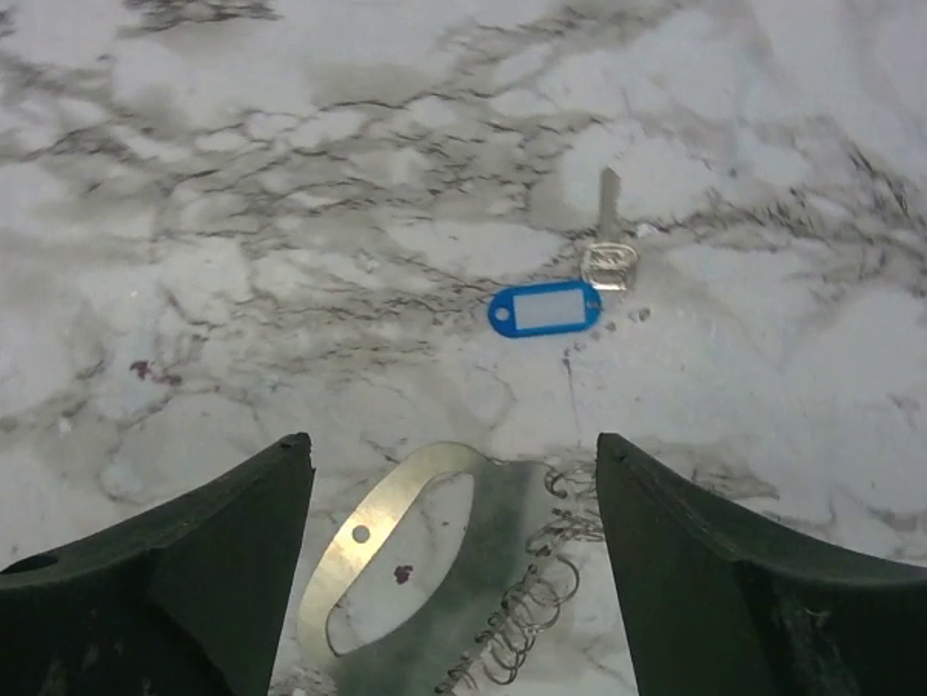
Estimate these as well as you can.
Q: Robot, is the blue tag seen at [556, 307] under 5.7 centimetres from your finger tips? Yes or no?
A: No.
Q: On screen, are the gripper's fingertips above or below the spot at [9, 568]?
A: Above.
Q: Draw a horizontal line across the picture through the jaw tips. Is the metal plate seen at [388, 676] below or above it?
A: Below.
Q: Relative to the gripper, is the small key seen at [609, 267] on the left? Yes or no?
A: No.
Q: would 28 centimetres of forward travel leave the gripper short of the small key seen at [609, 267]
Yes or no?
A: No.
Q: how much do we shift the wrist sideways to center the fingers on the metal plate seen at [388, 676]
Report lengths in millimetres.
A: 33 millimetres left.
